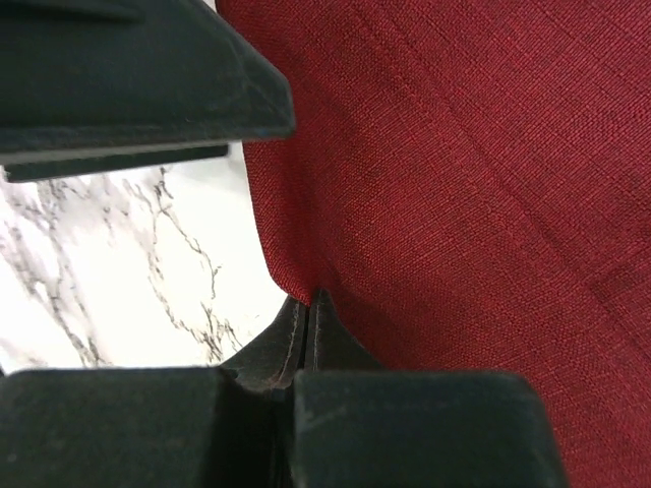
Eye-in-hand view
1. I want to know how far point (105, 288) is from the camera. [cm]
21.7 centimeters from the camera.
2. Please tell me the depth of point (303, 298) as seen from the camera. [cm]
Approximately 13.5 centimeters.
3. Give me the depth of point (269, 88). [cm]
8.7 centimeters or so.
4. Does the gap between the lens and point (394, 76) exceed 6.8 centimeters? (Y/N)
Y
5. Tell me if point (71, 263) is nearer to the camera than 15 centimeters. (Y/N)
N
